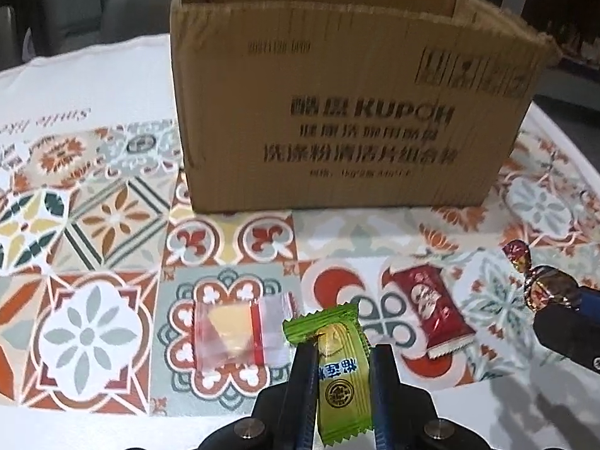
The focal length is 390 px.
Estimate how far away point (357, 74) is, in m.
0.198
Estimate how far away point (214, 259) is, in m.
0.244
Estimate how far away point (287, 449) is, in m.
0.077
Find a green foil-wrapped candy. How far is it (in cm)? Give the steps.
Pixel: (339, 377)
Edge pixels: (318, 312), (358, 435)
Span in pixels = √((358 − 318)² + (435 − 312)²) = 129 px
Actual span ≈ 4.4 cm
Distance = focal length × actual span ÷ span in pixels = 390 × 4.4 ÷ 129 = 13.3 cm
